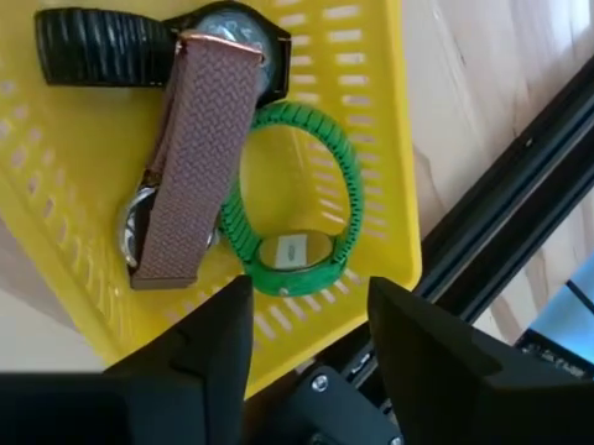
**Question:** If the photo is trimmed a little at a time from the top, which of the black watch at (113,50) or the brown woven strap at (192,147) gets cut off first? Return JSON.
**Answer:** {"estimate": "the black watch"}

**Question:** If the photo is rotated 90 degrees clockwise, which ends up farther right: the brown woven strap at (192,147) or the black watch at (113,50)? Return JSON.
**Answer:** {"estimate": "the black watch"}

